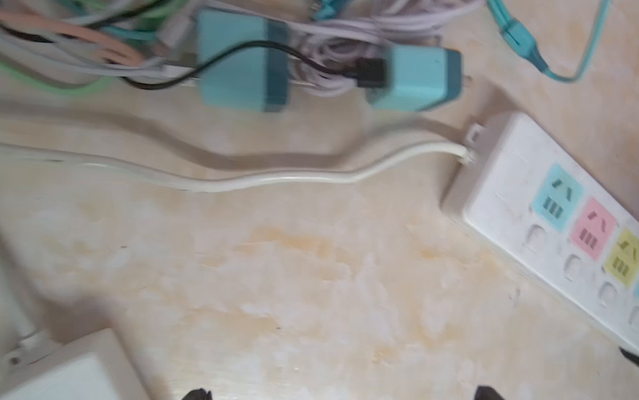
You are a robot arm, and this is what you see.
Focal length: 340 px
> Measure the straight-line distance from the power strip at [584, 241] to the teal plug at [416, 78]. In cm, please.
That's roughly 17.5 cm.
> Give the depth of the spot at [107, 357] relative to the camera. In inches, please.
It's 6.7 in away.
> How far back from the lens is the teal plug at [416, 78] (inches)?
I'd estimate 7.4 in.
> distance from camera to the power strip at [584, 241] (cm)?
Depth: 23.7 cm.
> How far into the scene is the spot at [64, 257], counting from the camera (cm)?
Around 18.0 cm.
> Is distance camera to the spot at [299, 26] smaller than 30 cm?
yes
